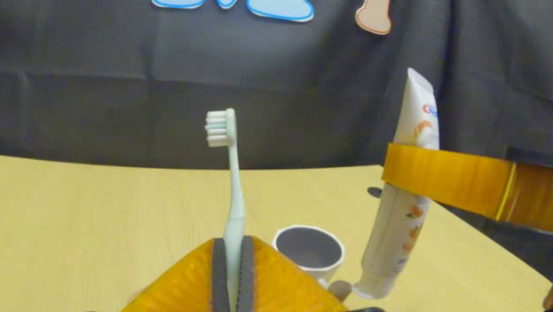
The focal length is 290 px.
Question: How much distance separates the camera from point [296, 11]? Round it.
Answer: 25 in

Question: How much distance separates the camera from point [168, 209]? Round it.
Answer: 18 in

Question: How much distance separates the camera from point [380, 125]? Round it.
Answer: 35 in

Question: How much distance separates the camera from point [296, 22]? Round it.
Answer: 26 in

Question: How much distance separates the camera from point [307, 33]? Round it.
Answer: 27 in

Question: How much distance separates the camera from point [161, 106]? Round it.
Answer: 25 in

